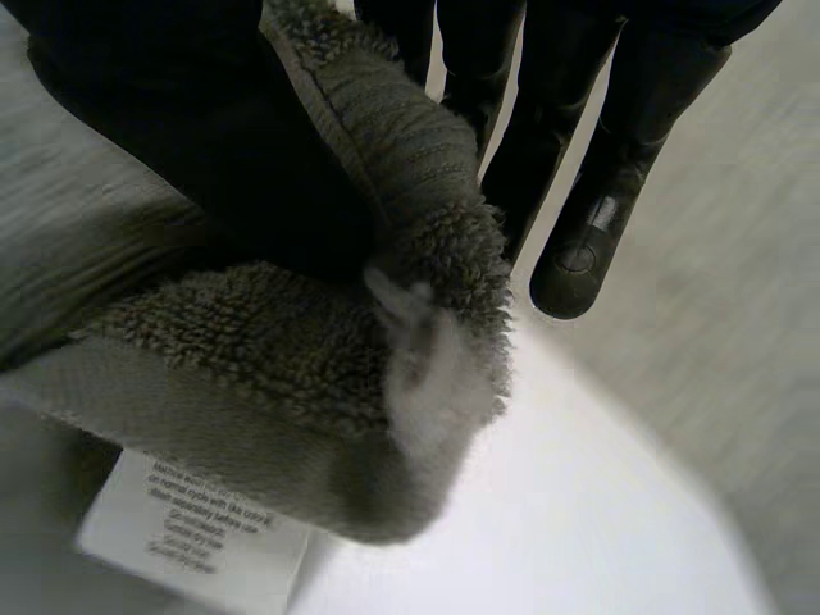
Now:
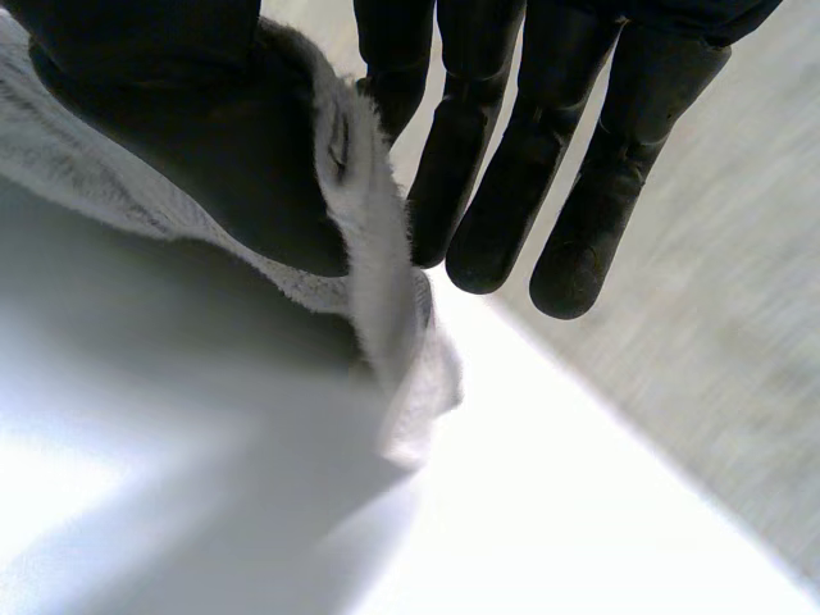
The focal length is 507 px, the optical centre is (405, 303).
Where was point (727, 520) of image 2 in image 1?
[615, 403]
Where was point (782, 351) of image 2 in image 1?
[668, 260]
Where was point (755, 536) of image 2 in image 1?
[635, 413]
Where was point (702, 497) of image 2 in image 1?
[597, 385]
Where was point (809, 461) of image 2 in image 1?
[680, 351]
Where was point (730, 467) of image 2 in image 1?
[621, 358]
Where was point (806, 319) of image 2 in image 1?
[688, 233]
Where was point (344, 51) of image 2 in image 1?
out of view
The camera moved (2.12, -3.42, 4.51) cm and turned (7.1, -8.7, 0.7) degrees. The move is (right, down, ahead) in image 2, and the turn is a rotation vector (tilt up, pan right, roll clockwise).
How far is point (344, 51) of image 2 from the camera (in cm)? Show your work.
Same point in image 1: out of view, so can't triangulate
Estimated depth: about 73.6 cm
